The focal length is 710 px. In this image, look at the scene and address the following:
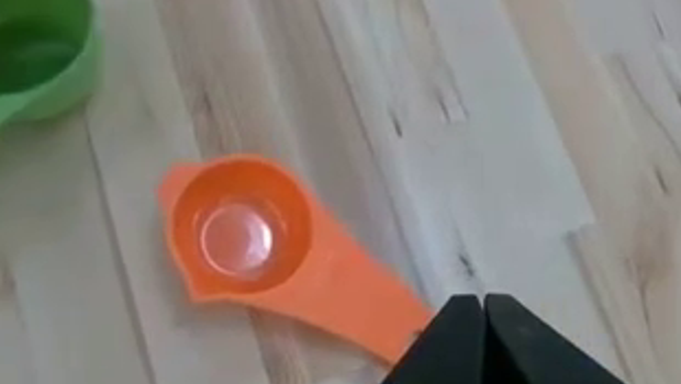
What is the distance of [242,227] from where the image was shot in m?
0.317

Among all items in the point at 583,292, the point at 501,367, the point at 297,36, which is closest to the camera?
the point at 501,367

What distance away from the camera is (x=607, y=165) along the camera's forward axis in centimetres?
35.7

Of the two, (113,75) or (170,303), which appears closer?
(170,303)

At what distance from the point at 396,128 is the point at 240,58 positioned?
3.29 inches

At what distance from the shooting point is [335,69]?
35.8 centimetres

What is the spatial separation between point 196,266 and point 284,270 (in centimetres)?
3.7

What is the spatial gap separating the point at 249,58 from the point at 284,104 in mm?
30

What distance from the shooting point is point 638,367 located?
32.4 centimetres

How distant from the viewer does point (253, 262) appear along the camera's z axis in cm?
31.4

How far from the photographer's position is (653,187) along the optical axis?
0.355m

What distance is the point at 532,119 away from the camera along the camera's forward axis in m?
0.360

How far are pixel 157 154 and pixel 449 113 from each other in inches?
5.60

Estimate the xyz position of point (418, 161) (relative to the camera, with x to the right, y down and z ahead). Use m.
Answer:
(0.039, -0.015, 0.346)

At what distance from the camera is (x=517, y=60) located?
371mm

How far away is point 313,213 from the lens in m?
0.304

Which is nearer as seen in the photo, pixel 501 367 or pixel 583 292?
pixel 501 367

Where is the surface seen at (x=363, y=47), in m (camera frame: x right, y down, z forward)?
(0.013, -0.074, 0.363)

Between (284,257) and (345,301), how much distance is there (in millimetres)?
33

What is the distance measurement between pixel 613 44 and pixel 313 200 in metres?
0.199

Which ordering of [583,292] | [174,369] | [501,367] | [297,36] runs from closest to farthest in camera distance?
[501,367] < [174,369] < [583,292] < [297,36]

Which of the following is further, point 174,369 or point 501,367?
point 174,369

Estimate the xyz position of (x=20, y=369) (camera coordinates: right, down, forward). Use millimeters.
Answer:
(-129, 73, 299)
